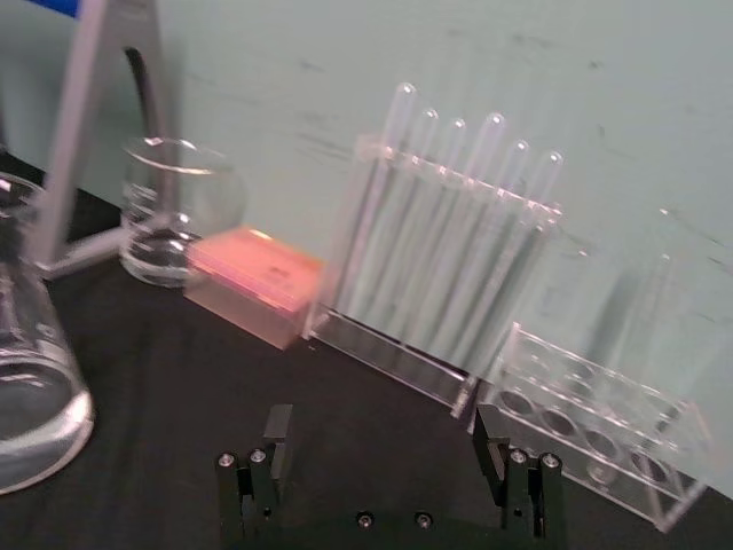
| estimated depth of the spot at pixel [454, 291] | 41.9 centimetres |
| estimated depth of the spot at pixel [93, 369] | 31.4 centimetres |
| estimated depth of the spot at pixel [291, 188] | 45.1 centimetres |
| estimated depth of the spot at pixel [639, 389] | 38.7 centimetres |
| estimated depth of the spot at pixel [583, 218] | 36.2 centimetres |
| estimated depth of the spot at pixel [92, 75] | 34.7 centimetres |
